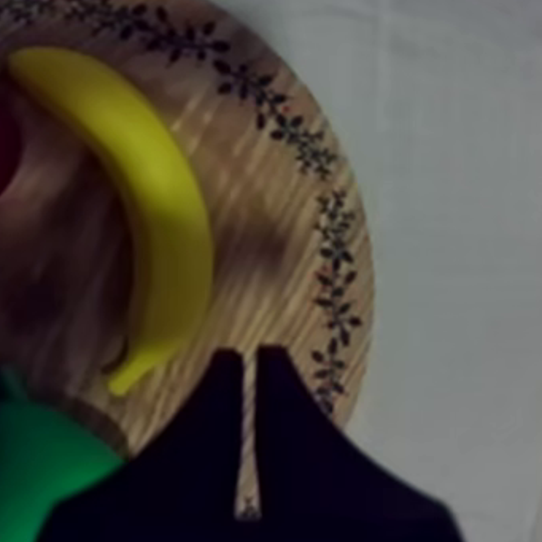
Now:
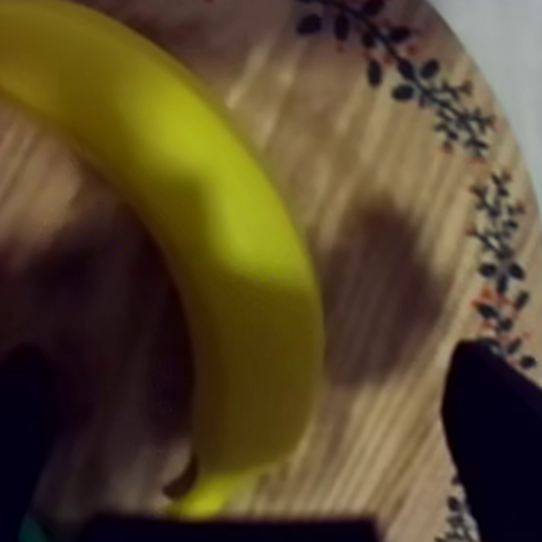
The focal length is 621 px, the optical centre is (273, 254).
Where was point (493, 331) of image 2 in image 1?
[329, 294]
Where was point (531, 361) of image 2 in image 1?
[358, 321]
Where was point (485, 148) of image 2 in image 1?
[329, 174]
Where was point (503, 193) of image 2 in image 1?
[339, 203]
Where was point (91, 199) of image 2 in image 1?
[83, 175]
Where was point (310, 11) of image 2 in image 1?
[226, 80]
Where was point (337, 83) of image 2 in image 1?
[237, 125]
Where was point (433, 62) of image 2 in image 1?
[299, 117]
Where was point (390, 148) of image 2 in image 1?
[265, 167]
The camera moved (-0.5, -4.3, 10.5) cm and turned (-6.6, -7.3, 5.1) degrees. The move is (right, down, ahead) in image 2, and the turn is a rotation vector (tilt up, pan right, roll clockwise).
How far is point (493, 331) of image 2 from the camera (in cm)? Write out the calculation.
Match in image 1: (329, 294)
Lens distortion: too large to triangulate
Estimated depth ≈ 19.0 cm
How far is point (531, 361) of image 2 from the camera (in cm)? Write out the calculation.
Match in image 1: (358, 321)
Lens distortion: too large to triangulate
Estimated depth ≈ 19.6 cm
